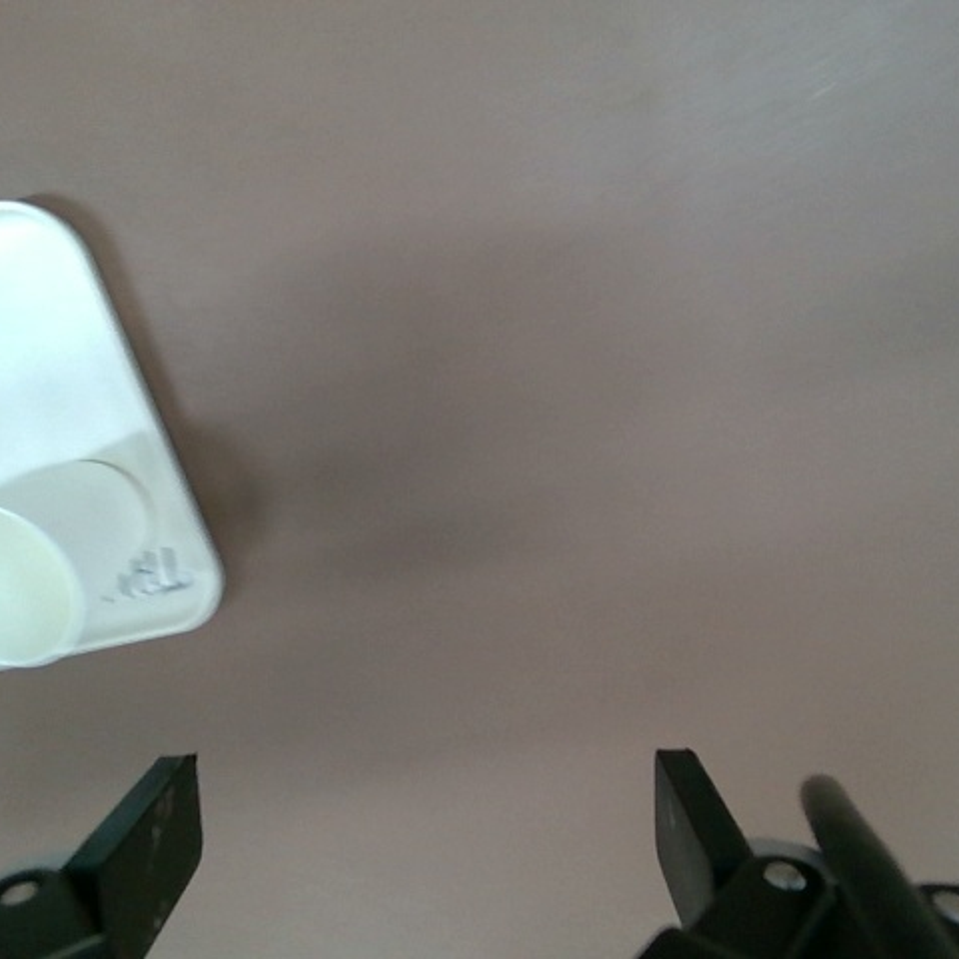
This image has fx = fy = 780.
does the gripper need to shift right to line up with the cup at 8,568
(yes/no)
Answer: no
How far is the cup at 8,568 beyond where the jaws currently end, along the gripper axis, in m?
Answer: 0.152
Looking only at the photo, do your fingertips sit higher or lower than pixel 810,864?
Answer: higher
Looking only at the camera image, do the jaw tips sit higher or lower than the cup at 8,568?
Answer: lower
